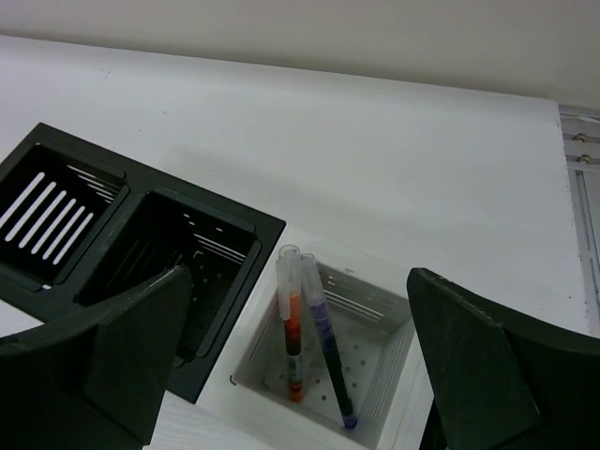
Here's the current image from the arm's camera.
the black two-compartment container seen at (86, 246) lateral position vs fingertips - 12.1 cm left.
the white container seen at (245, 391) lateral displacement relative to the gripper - 2.5 cm left.
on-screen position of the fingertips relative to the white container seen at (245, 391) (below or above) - Above.
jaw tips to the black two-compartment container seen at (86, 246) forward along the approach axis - 4.5 cm.
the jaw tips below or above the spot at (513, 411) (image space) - Above.
